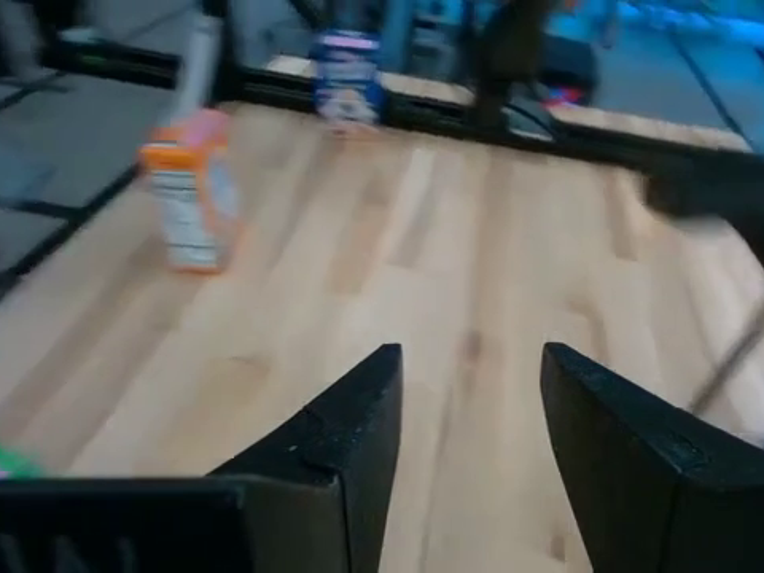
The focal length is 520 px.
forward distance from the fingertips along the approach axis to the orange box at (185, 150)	0.293m
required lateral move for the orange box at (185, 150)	left
